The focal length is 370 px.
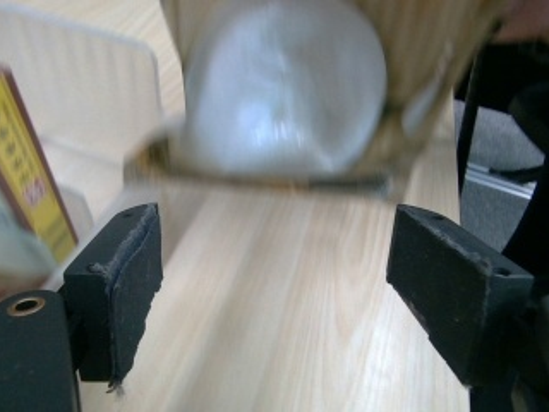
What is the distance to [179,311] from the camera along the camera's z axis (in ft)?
0.667

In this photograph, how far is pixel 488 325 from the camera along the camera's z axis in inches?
2.84

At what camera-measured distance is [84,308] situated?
0.066m

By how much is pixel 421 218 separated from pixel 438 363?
6.19 inches

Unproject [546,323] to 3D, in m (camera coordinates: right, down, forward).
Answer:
(0.044, 0.019, 0.064)

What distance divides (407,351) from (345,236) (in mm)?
80

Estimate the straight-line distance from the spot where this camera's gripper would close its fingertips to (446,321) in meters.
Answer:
0.051

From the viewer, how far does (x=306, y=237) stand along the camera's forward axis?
25.3 centimetres

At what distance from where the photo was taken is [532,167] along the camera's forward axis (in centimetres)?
148.1

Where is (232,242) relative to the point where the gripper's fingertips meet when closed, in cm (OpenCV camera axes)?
(-2.8, 1.6, 12.5)

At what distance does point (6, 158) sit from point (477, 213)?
1335 mm

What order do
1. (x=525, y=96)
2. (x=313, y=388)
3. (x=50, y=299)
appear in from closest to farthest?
1. (x=50, y=299)
2. (x=313, y=388)
3. (x=525, y=96)

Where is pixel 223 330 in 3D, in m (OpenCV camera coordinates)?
(-0.028, 0.068, 0.201)

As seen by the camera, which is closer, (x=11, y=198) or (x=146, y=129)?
(x=11, y=198)

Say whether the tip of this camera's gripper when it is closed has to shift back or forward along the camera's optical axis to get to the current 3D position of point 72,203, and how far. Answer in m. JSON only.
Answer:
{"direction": "forward", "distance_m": 0.055}

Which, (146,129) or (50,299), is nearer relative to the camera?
(50,299)

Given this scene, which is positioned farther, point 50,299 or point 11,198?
point 11,198

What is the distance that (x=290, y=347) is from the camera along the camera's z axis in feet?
0.665

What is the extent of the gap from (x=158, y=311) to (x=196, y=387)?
4.5 cm

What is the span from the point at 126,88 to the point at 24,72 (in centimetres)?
7.7

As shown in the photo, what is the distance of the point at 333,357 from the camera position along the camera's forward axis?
20.4 cm

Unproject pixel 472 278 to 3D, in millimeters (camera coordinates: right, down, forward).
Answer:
(38, 14, 74)

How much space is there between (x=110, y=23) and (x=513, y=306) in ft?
1.466

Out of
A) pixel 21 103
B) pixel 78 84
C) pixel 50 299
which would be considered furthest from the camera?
pixel 78 84

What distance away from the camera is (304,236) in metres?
0.253

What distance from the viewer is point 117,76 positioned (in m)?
0.216

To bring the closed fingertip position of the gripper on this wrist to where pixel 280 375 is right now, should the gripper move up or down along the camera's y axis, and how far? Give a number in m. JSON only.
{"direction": "down", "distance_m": 0.080}
